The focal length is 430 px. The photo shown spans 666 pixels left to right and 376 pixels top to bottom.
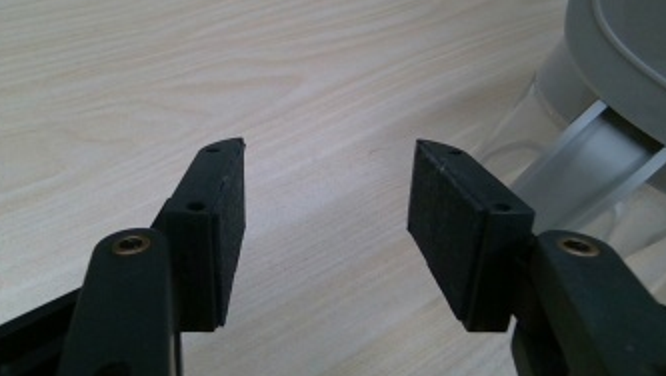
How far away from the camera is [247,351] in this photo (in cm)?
15.4

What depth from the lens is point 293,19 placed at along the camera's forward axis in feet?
0.852

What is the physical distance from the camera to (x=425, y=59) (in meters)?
0.264

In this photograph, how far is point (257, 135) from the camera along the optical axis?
205mm

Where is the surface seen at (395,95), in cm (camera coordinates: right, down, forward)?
(3.4, -5.1, 24.0)

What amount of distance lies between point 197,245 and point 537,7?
33.4 centimetres

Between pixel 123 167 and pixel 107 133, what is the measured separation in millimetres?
21

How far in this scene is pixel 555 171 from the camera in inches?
5.15

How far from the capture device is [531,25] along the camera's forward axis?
1.014 feet

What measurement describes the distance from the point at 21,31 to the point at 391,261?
22.0cm

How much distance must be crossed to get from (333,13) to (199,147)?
13.5 centimetres

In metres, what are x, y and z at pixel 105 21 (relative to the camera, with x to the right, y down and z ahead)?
(-0.126, -0.093, 0.227)

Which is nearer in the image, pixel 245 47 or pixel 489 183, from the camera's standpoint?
pixel 489 183

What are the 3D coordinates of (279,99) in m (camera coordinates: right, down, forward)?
(-0.028, -0.046, 0.220)

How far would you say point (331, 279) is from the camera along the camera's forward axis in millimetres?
175

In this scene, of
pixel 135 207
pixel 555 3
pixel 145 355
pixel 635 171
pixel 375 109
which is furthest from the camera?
pixel 555 3

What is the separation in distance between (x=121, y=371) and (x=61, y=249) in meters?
0.132

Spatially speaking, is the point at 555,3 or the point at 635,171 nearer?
the point at 635,171

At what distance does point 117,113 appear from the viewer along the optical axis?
0.194 meters

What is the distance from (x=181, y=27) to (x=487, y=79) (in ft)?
0.596

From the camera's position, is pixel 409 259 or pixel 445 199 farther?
pixel 409 259

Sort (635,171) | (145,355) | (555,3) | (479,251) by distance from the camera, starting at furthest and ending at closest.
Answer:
(555,3), (635,171), (479,251), (145,355)

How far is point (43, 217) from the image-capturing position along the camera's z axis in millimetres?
162
